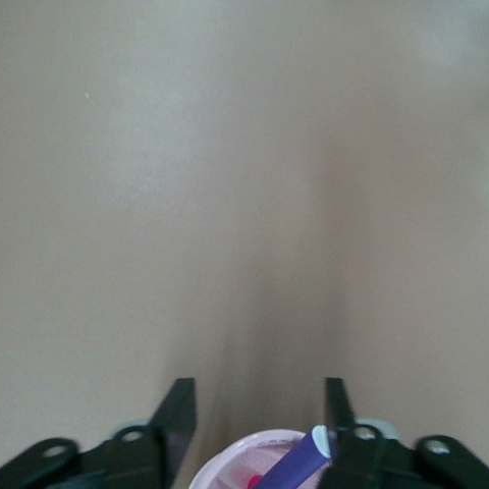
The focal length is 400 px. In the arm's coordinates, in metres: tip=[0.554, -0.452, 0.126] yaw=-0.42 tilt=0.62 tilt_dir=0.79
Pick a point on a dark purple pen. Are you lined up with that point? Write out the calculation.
Dark purple pen: at (299, 465)
Spot straight below the gripper: (224, 422)
Error right in the picture ≈ 0.026 m
Error up in the picture ≈ -0.026 m
Picture right, in the arm's axes = (cos(yaw), sin(yaw)) = (cos(-0.42), sin(-0.42)) = (0.913, -0.408)
Picture up, in the arm's axes = (-sin(yaw), cos(yaw)) = (0.408, 0.913)
Move = error right · picture right + error up · picture up = 0.026 · (0.913, -0.408) + (-0.026) · (0.408, 0.913) = (0.013, -0.034) m
Target = tip + move = (0.554, -0.452) + (0.013, -0.034) = (0.567, -0.486) m
Length of the move = √(0.013² + (-0.034)²) = 0.036 m
Lined up (within 0.02 m)? 0.036 ≥ 0.02, so no
